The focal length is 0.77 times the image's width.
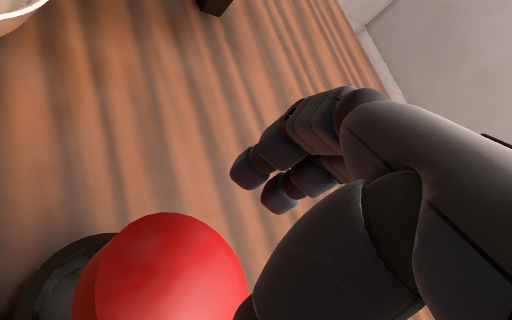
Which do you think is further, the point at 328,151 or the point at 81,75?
the point at 81,75

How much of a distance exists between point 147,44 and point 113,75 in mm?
59

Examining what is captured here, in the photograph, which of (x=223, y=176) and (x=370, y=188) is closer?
(x=370, y=188)

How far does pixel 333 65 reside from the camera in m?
0.596

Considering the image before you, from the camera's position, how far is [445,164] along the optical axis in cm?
6.7

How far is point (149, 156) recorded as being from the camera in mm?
298

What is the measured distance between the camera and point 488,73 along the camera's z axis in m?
2.392

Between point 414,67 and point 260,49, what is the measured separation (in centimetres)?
253.4

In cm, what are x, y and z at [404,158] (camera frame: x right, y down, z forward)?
(2.9, 0.0, 7.7)

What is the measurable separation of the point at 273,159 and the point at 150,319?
0.256ft

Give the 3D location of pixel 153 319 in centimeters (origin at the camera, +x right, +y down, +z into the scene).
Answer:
(-3.9, 6.1, 15.0)

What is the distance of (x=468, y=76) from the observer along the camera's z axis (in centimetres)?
247.2

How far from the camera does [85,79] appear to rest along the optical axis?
0.969 feet

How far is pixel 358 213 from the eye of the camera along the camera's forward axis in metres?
0.072

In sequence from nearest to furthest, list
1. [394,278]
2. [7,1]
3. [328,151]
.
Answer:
[394,278], [328,151], [7,1]

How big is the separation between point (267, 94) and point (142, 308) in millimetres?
325

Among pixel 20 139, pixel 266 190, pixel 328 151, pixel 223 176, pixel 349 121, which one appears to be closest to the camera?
pixel 349 121

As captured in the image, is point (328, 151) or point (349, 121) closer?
point (349, 121)

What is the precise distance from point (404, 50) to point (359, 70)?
2369 millimetres

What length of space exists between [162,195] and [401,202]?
0.239m

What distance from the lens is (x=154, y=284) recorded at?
0.157 metres

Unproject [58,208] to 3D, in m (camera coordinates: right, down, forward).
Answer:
(-0.118, 0.029, 0.237)

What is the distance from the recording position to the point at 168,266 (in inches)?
6.50
